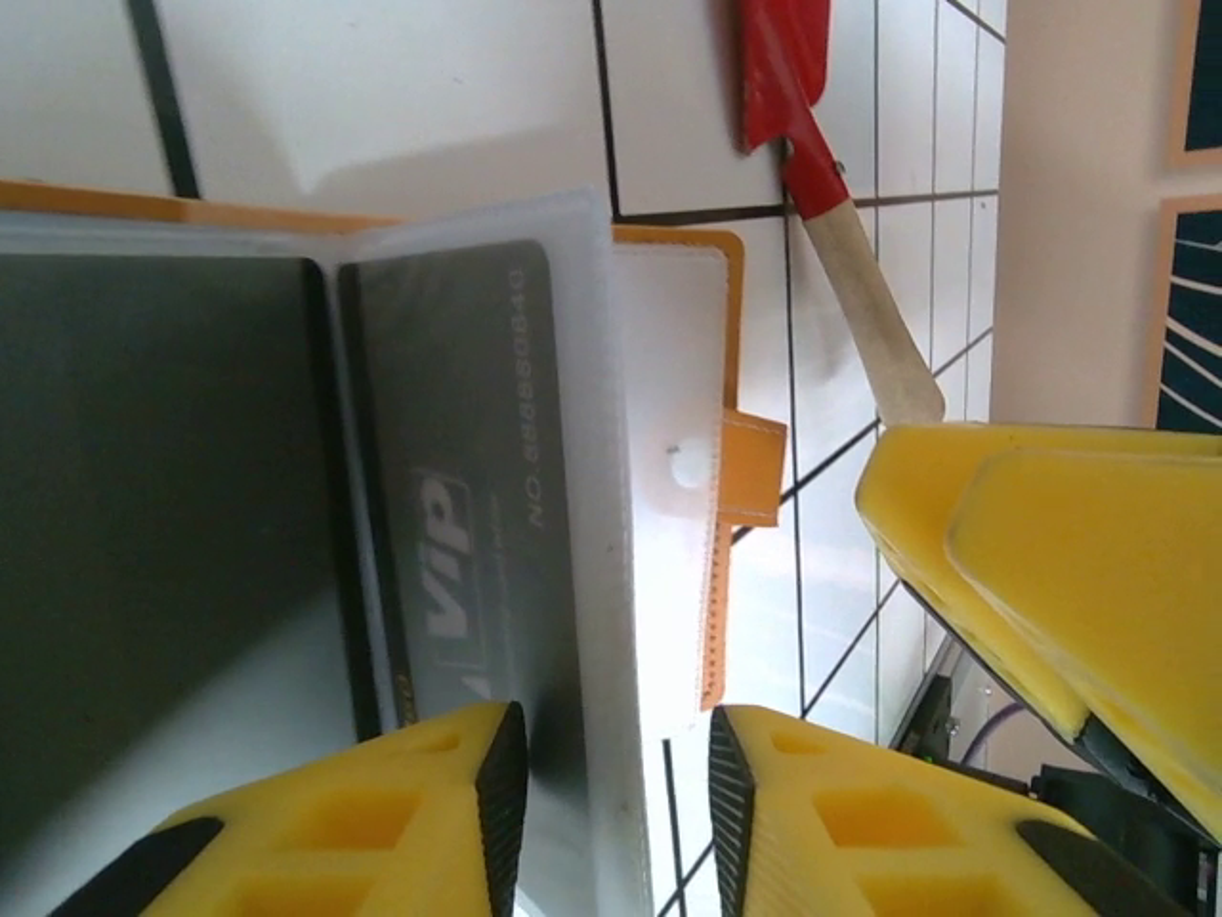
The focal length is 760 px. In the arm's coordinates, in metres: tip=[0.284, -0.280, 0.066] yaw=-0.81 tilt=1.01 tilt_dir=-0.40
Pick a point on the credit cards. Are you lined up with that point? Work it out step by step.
Credit cards: at (449, 518)
Spot straight below the gripper: (451, 683)
Offset right in the picture ≈ -0.003 m
Offset up in the picture ≈ 0.025 m
Picture right, in the arm's axes = (cos(yaw), sin(yaw)) = (cos(-0.81), sin(-0.81)) = (0.689, -0.724)
Picture up, in the arm's axes = (-sin(yaw), cos(yaw)) = (0.724, 0.689)
Move = offset right × picture right + offset up × picture up = -0.003 × (0.689, -0.724) + 0.025 × (0.724, 0.689) = (0.016, 0.019) m
Target = tip + move = (0.284, -0.280) + (0.016, 0.019) = (0.300, -0.261) m
Length of the move = √(0.016² + 0.019²) = 0.025 m
Lined up (within 0.02 m)? 0.025 ≥ 0.02, so no
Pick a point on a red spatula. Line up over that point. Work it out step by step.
Red spatula: at (781, 86)
Spot straight below the gripper: (451, 683)
Offset right in the picture ≈ 0.151 m
Offset up in the picture ≈ 0.131 m
Picture right, in the arm's axes = (cos(yaw), sin(yaw)) = (cos(-0.81), sin(-0.81)) = (0.689, -0.724)
Picture up, in the arm's axes = (-sin(yaw), cos(yaw)) = (0.724, 0.689)
Move = offset right × picture right + offset up × picture up = 0.151 × (0.689, -0.724) + 0.131 × (0.724, 0.689) = (0.199, -0.019) m
Target = tip + move = (0.284, -0.280) + (0.199, -0.019) = (0.483, -0.299) m
Length of the move = √(0.199² + (-0.019)²) = 0.200 m
Lined up before moving (within 0.02 m)? 0.200 ≥ 0.02, so no
